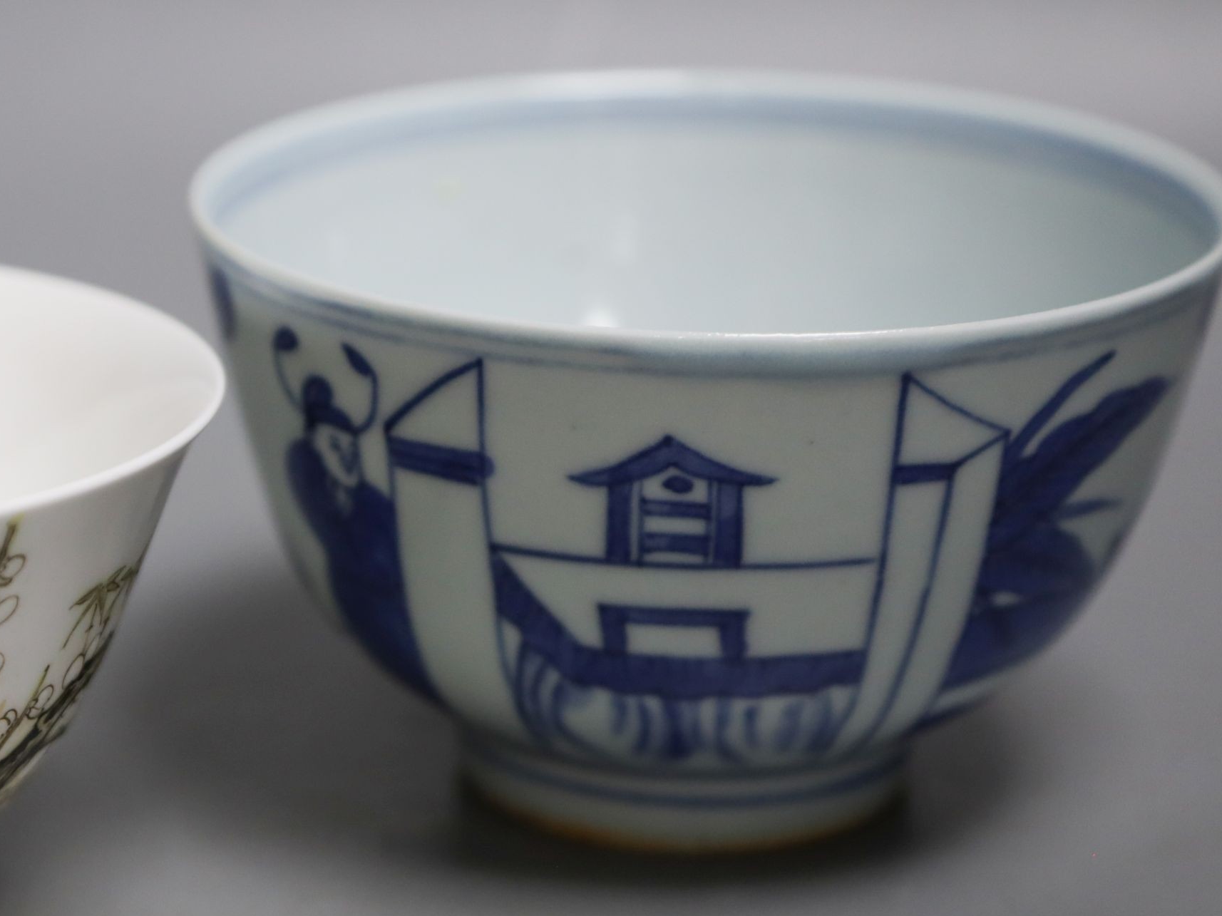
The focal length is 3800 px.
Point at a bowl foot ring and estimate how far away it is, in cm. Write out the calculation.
Position in the image: (686, 805)
Edge pixels: (468, 783), (891, 805)
Size in pixels = sqrt((891 - 468)^2 + (805 - 783)^2) = 424 px
Actual size ≈ 4.9 cm
Depth = focal length * actual size / size in pixels = 3800 * 4.9 / 424 = 43.9 cm
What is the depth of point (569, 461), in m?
0.40
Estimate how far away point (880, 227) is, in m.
0.51
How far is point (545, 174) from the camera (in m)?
0.51
